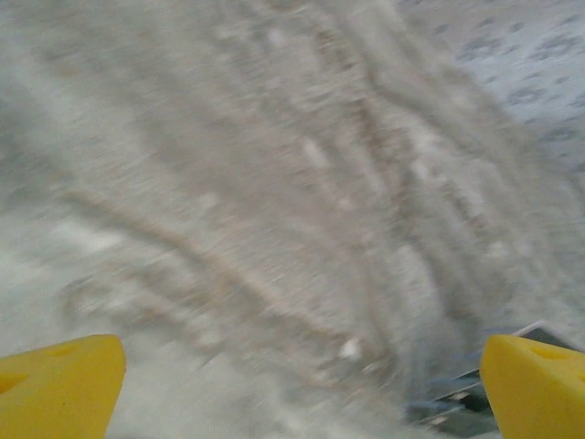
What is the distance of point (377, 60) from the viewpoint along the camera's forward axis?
40.4cm

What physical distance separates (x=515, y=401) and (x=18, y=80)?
28.3 centimetres

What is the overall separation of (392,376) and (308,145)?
230 mm

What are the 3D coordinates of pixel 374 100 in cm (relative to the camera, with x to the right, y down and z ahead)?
(8.4, -13.1, 39.0)

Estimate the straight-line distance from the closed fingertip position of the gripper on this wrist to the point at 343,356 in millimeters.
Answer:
237

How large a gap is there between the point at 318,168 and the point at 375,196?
73 millimetres

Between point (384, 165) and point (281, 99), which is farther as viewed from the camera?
point (384, 165)

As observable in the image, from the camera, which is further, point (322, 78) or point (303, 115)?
point (322, 78)

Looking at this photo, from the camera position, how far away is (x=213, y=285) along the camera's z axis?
25.9cm

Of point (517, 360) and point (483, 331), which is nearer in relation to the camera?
point (517, 360)

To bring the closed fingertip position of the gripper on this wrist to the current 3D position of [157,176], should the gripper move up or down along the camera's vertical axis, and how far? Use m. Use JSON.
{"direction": "up", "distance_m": 0.065}

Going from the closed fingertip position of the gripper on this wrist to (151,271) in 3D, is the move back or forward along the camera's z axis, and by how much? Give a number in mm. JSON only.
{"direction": "forward", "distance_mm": 144}

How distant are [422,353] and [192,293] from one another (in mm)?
248

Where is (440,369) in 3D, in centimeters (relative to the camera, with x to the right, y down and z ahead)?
(15.1, 15.8, 37.6)

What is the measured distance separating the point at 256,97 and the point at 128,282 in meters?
0.179

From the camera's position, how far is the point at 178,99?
267 mm

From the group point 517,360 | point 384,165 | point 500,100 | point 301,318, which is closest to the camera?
point 517,360

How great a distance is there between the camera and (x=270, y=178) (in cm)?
30.0

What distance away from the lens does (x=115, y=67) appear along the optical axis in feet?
0.806

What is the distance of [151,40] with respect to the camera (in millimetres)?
262

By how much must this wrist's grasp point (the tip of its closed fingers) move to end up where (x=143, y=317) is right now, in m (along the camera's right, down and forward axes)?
(-0.100, 0.028, 0.137)

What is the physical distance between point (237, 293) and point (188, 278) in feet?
0.126

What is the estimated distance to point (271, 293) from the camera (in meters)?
0.283

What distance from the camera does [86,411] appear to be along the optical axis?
3.11 inches

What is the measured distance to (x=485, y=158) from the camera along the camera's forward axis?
501 millimetres

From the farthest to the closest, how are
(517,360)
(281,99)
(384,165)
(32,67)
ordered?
(384,165) > (281,99) > (32,67) > (517,360)

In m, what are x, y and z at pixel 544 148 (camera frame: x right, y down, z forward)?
(0.428, -0.124, 0.614)
